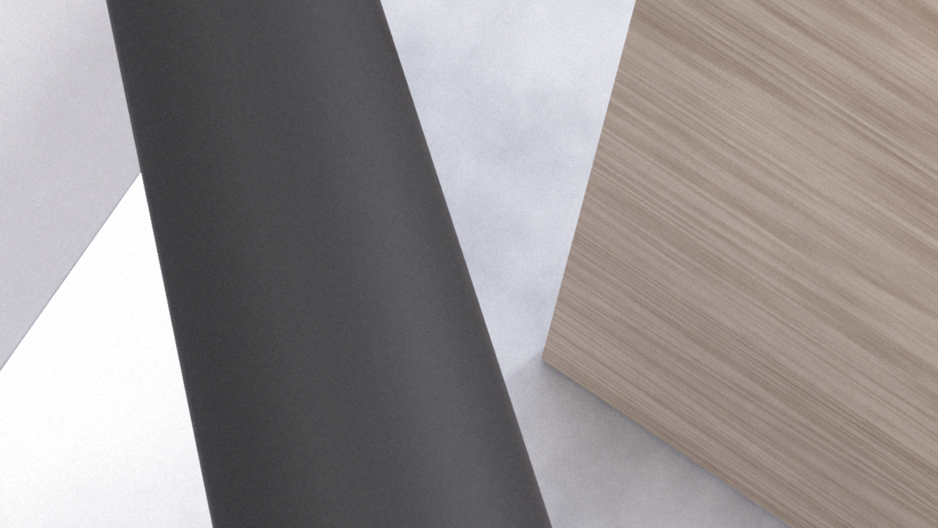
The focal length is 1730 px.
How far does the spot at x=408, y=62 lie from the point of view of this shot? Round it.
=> Measured from the camera, the spot at x=408, y=62 is 101 cm away.
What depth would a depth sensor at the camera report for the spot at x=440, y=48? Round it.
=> The spot at x=440, y=48 appears at a camera distance of 101 cm.
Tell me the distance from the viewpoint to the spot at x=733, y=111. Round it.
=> The spot at x=733, y=111 sits 47 cm from the camera.
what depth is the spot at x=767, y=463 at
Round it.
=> Measured from the camera, the spot at x=767, y=463 is 84 cm away.
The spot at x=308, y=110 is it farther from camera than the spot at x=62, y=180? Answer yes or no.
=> no
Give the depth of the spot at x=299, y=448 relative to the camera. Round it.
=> Relative to the camera, the spot at x=299, y=448 sits at a depth of 27 cm.
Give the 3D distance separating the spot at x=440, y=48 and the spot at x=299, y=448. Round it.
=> In the real scene, the spot at x=440, y=48 and the spot at x=299, y=448 are separated by 75 cm, point to point.
